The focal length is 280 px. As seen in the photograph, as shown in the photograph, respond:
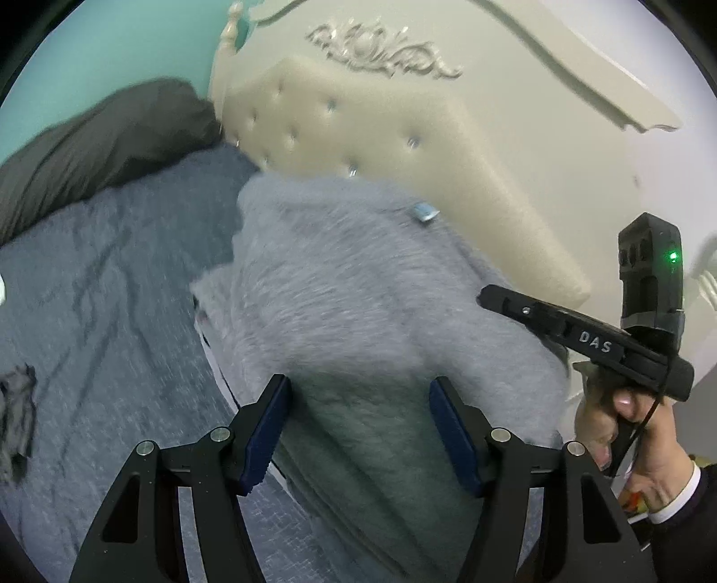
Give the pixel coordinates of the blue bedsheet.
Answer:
(112, 292)

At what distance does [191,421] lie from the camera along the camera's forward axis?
10.86 inches

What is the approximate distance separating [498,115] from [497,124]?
0.044ft

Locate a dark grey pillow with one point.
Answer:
[103, 139]

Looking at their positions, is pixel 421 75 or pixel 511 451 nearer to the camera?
pixel 511 451

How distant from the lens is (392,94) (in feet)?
1.178

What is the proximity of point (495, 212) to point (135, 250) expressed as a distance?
0.644 meters

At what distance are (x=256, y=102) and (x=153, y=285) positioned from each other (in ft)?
1.810

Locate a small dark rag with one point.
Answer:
[16, 413]

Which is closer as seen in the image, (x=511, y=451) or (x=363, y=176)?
(x=511, y=451)

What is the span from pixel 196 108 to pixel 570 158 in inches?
34.74

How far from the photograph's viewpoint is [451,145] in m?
0.346

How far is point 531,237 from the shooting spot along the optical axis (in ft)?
1.069

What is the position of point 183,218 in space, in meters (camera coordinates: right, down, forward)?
(-0.383, -0.188, 0.492)

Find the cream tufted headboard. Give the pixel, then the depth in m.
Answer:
(426, 157), 0.379 m

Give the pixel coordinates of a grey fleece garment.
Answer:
[359, 292]

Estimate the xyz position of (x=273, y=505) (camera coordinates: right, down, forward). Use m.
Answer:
(-0.097, 0.224, 0.239)

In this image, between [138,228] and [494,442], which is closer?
[494,442]

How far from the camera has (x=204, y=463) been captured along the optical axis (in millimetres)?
58

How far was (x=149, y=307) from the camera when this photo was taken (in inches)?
13.91

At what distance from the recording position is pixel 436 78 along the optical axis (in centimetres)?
30.7

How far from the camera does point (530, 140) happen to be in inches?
10.68
